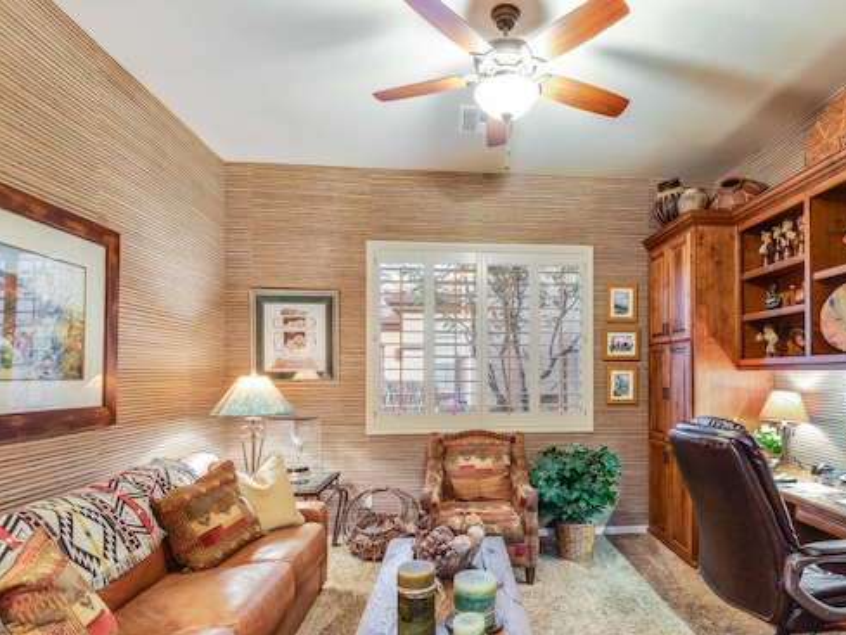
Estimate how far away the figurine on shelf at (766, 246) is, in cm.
328.2
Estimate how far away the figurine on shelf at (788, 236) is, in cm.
305.2
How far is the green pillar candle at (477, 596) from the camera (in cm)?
167.2
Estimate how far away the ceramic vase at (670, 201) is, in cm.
379.1
